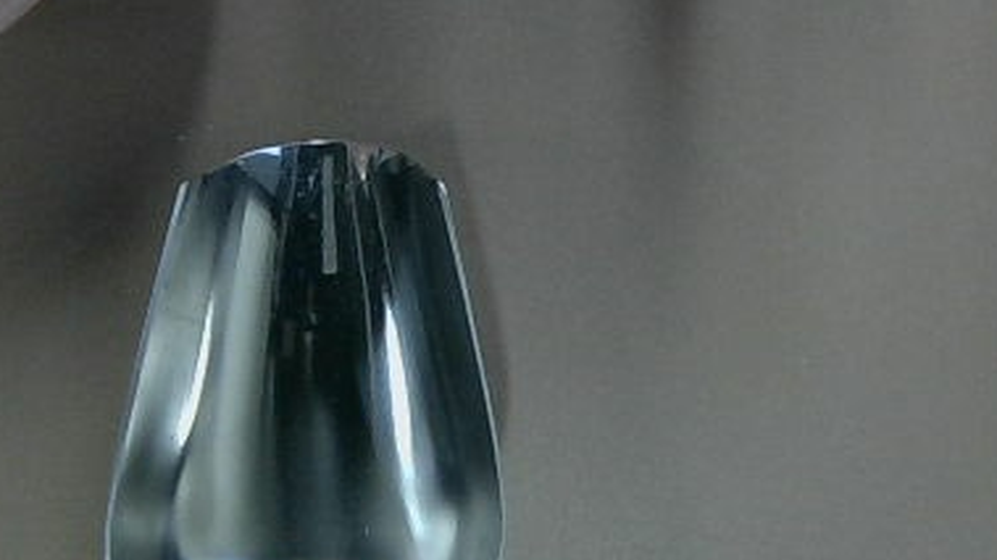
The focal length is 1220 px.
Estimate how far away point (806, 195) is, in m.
0.34
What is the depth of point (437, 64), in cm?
34.2
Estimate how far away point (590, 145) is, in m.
0.34
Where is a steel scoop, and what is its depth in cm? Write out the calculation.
Location: (303, 498)
Edges: (117, 467), (495, 467)
Size in pixels = 495 - 117 = 378 px
Physical size ≈ 9.5 cm
Distance = focal length × physical size / size in pixels = 1220 × 9.5 / 378 = 30.7 cm
